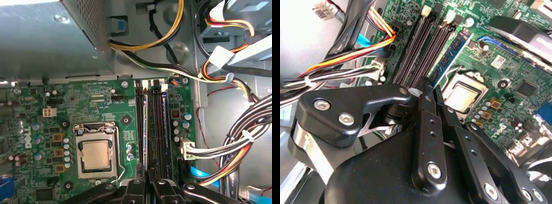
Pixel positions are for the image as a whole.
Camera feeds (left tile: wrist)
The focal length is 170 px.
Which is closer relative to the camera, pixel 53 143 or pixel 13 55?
pixel 13 55

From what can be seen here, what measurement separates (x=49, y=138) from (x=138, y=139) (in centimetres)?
10.9

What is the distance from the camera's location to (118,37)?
0.216 meters

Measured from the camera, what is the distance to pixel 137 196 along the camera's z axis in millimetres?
85

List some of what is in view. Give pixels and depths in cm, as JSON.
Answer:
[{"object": "green board", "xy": [85, 106], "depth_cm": 20.4}, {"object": "socket", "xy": [96, 155], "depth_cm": 19.7}]

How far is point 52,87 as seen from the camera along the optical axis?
205 mm

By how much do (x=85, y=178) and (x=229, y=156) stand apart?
0.517 ft

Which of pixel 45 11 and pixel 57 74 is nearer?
pixel 45 11

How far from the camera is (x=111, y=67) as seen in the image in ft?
0.612

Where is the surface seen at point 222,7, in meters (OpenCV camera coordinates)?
(0.075, -0.084, 0.143)

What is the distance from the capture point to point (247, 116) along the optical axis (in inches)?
6.00

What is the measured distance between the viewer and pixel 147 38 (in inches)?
8.48

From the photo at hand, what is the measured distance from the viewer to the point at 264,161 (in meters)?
0.222

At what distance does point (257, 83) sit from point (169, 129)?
0.097m

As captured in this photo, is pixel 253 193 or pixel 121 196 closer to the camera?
pixel 121 196

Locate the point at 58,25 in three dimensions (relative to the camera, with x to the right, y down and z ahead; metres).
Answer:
(-0.038, -0.039, 0.082)

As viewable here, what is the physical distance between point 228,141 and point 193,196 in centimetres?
9.0

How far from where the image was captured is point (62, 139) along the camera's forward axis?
20.2 cm
